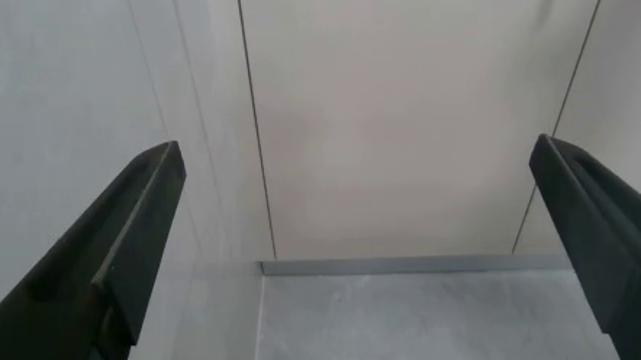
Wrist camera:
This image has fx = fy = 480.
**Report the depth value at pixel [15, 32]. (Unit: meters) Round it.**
0.19

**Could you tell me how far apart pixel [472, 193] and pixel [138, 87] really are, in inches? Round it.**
22

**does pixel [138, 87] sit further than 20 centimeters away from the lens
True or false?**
true

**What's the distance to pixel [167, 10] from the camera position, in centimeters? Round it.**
37

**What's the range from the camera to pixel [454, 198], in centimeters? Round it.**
73

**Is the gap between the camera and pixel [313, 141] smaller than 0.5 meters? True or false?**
false

